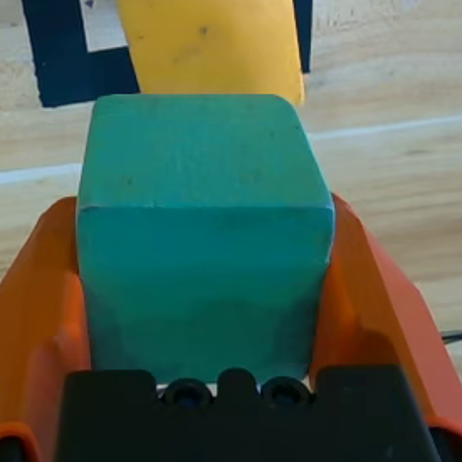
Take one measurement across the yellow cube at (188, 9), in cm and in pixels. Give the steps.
Real size ≈ 3.9 cm
Opposite edges: (120, 15), (291, 2)
Size in pixels = √((291 - 120)² + (15 - 2)²) = 171 px
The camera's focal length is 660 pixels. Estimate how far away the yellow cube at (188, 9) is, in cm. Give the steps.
Depth = focal length × real size / size in pixels = 660 × 3.9 / 171 = 15.1 cm
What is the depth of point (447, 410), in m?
0.08
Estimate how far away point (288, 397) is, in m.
0.08
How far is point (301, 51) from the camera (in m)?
0.24
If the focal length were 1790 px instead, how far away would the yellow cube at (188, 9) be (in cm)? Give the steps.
Depth = focal length × real size / size in pixels = 1790 × 3.9 / 171 = 40.8 cm
